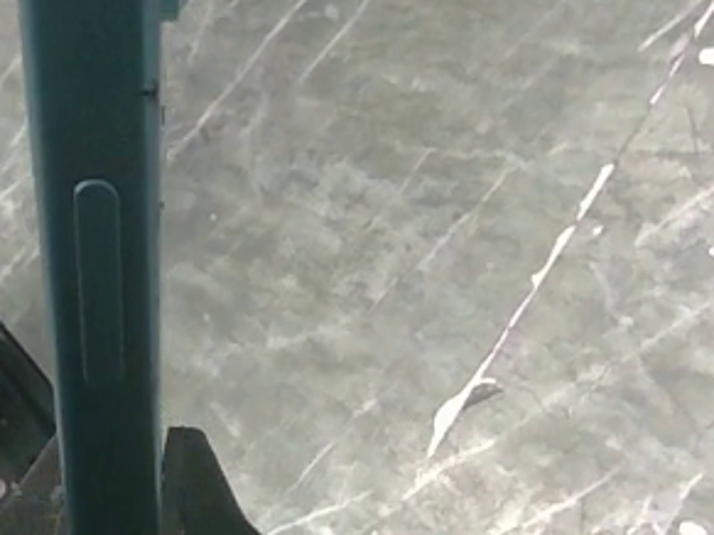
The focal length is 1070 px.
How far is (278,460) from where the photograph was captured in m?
0.413

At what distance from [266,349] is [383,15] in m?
0.139

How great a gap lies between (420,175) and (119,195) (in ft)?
1.092

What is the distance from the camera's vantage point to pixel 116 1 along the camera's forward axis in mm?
64

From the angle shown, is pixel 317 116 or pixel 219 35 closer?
pixel 317 116

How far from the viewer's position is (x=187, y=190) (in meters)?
0.476

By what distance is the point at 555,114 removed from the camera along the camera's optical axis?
375 mm

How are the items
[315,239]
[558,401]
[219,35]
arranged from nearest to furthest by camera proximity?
[558,401], [315,239], [219,35]

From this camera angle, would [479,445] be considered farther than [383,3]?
No

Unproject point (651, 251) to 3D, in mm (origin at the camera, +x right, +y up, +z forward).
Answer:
(88, 5, 345)

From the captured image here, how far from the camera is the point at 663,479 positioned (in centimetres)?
32.8

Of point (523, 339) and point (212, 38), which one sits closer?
point (523, 339)

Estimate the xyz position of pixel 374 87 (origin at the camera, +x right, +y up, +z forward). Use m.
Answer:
(0.005, 0.070, 0.423)

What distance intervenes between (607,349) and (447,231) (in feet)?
0.241

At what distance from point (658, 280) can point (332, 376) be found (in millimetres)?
125

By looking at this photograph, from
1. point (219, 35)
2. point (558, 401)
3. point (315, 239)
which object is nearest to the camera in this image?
point (558, 401)

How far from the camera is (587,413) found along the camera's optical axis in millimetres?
346

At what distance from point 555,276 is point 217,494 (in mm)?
265

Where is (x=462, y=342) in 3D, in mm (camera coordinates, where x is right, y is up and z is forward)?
(35, -26, 377)

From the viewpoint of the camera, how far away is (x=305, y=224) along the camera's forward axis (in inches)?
16.91

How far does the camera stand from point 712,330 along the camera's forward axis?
1.080ft

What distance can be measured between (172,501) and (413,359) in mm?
285

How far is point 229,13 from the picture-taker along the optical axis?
0.482 m
